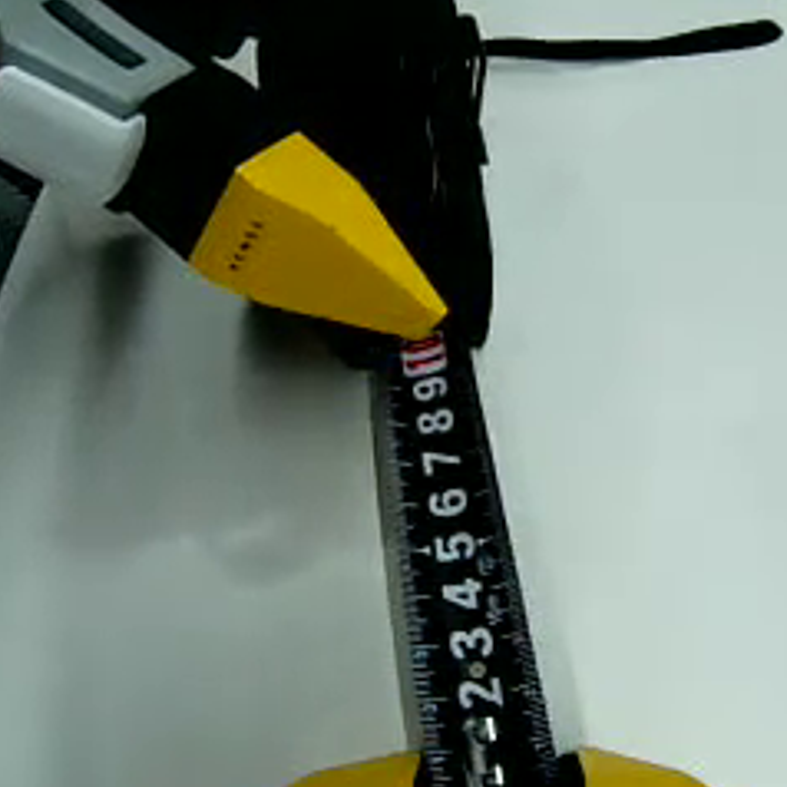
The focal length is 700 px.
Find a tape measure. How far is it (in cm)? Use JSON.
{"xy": [487, 755], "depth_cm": 10.4}
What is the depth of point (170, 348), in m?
0.186
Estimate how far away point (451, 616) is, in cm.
11.8
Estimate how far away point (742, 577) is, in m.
0.139
